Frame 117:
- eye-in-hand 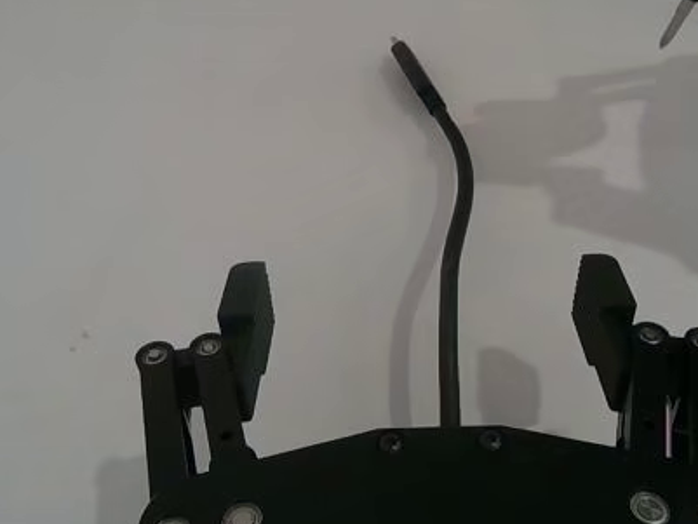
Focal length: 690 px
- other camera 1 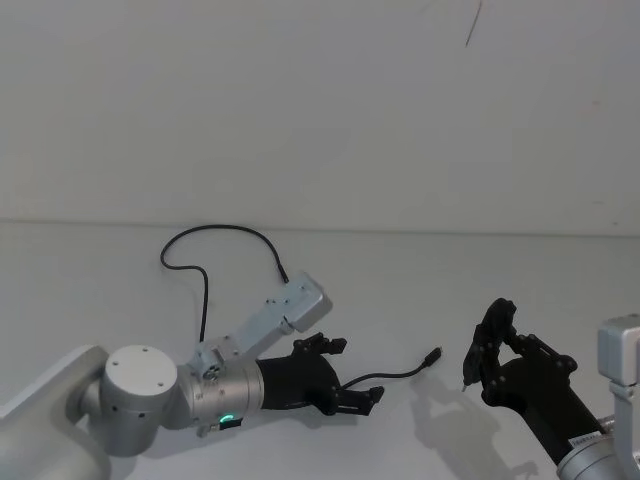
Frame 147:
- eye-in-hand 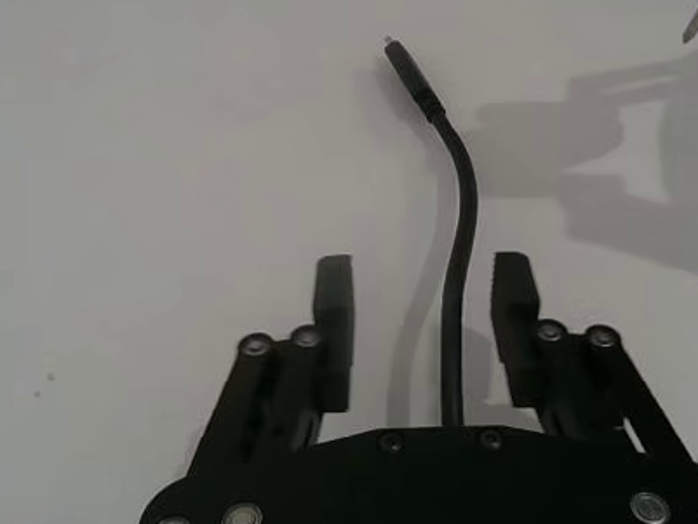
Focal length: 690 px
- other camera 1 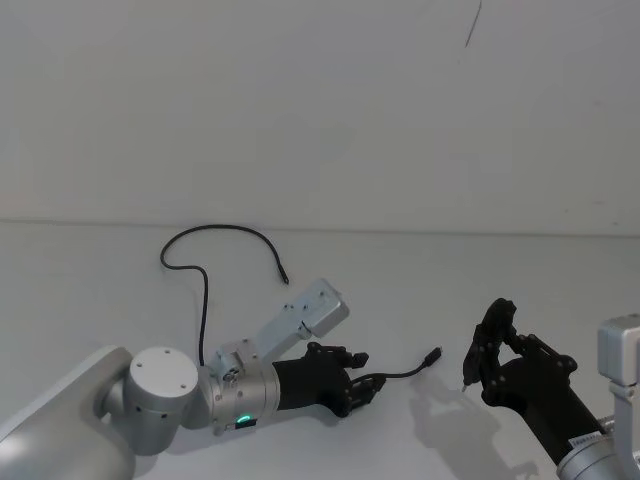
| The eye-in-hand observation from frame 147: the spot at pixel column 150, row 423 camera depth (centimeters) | 21 |
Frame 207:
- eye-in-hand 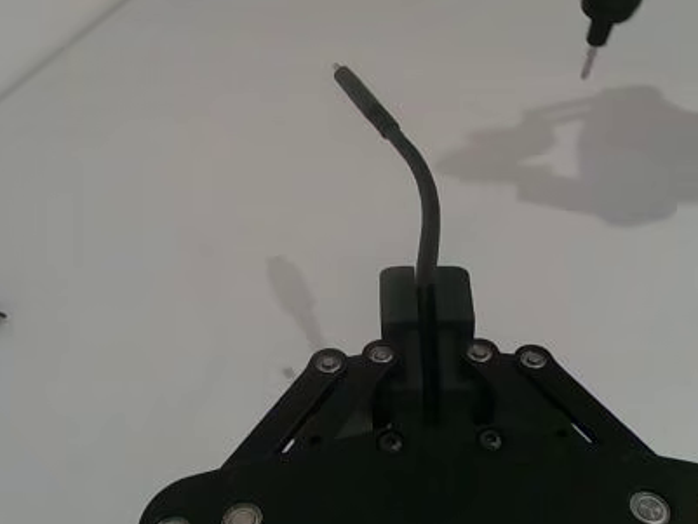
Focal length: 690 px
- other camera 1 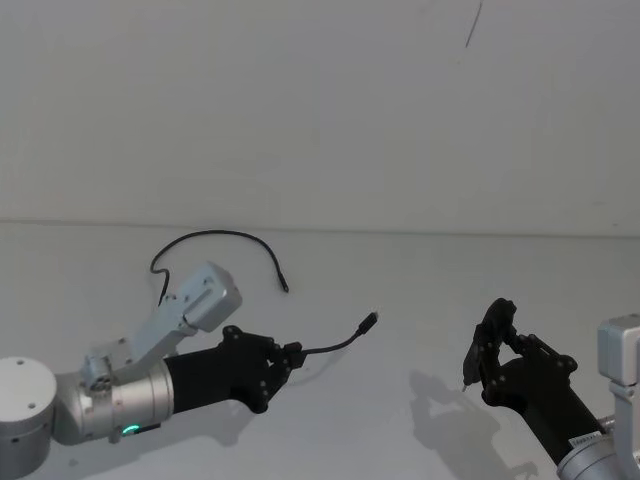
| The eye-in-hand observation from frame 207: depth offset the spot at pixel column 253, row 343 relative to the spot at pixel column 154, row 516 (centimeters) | 20 |
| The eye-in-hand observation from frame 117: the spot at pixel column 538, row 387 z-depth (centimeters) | 20 |
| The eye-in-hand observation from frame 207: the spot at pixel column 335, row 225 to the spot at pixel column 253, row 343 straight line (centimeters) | 7 |
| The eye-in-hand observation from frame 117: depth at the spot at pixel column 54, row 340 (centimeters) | 25 |
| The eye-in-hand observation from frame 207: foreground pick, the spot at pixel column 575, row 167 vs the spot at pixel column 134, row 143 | spot at pixel column 575, row 167 |
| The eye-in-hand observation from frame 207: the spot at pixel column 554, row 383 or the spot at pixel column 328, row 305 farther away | spot at pixel column 328, row 305 |
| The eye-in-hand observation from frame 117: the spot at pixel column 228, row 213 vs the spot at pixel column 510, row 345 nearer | spot at pixel column 510, row 345 |
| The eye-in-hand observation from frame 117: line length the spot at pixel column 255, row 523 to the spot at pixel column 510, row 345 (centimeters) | 12 |
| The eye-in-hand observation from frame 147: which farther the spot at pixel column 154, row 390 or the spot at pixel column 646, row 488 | spot at pixel column 154, row 390 |
